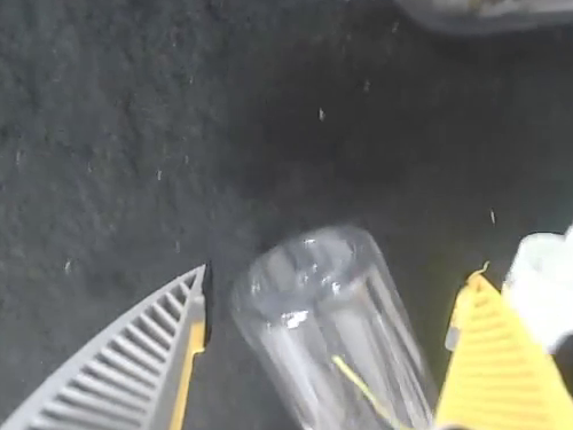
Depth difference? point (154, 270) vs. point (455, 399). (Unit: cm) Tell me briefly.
That's about 6.8 cm.
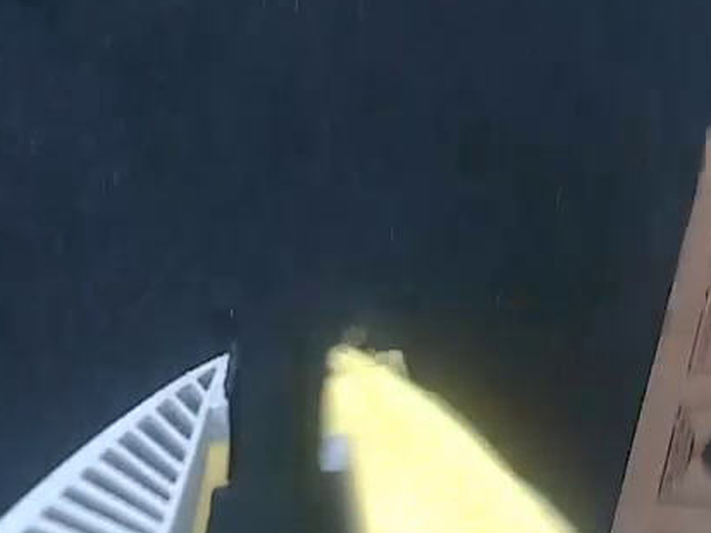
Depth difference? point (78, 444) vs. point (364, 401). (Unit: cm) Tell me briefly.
That's about 4.8 cm.
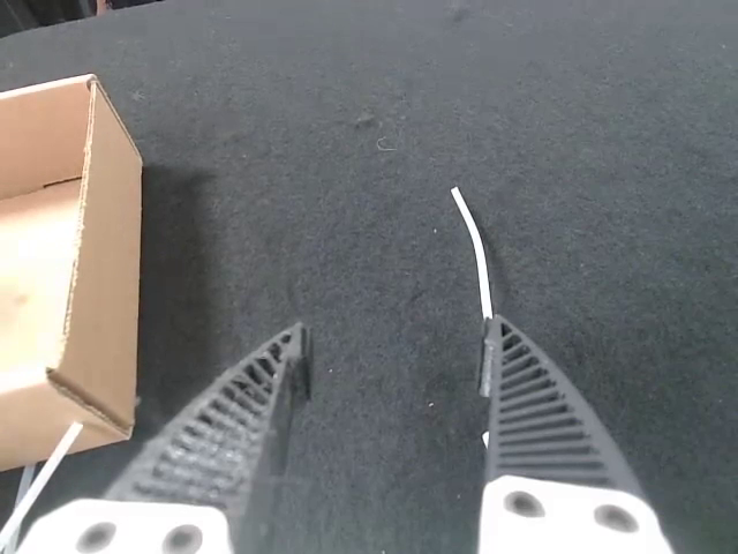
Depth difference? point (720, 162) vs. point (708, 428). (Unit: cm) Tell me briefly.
That's about 6.7 cm.
